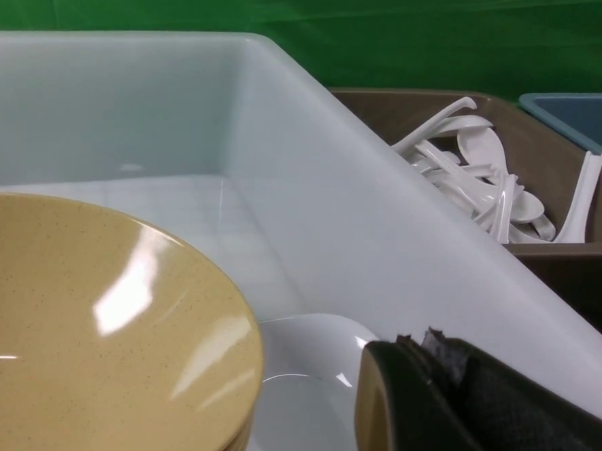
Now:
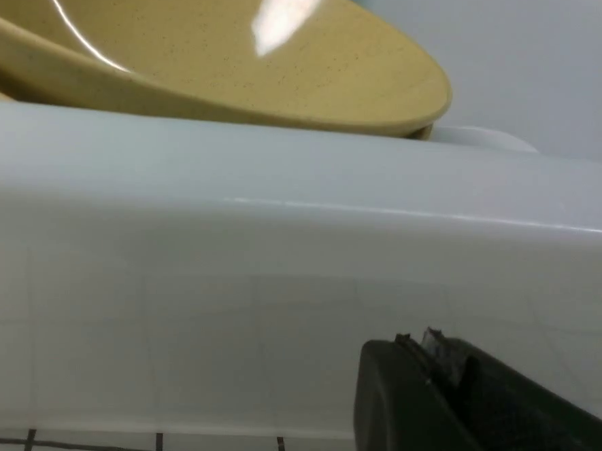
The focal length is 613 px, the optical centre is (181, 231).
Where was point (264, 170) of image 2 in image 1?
out of view
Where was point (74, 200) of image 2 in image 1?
out of view
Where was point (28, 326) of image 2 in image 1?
out of view
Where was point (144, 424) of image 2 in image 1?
out of view
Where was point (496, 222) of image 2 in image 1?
out of view
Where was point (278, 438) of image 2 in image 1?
out of view
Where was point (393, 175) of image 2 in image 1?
out of view
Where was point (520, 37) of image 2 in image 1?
[342, 219]
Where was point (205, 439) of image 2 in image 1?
out of view
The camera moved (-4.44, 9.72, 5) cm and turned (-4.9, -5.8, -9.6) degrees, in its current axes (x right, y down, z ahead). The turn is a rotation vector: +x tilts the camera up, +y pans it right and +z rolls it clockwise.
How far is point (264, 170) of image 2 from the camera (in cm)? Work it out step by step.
Same point in image 1: out of view, so can't triangulate
Depth ≈ 11.7 cm
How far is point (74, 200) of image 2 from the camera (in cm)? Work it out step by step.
Same point in image 1: out of view, so can't triangulate
Depth ≈ 10.9 cm
